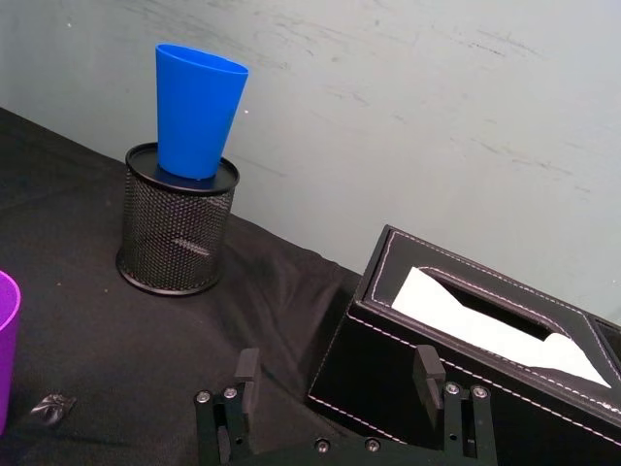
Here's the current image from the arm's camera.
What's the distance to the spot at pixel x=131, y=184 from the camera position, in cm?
27.3

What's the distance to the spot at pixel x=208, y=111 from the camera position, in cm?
25.4

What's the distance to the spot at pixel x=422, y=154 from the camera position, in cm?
64.1

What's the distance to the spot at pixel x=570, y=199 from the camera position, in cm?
59.7

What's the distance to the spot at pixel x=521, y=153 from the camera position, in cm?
59.5

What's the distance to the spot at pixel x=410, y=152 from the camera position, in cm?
64.7

